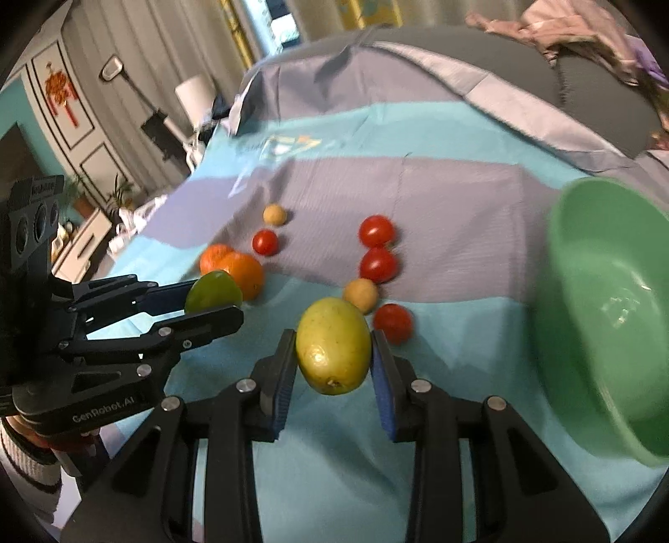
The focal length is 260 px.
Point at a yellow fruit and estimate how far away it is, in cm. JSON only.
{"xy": [333, 351], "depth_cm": 9.5}
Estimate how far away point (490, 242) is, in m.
0.167
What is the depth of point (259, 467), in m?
0.118
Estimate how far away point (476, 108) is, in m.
0.319
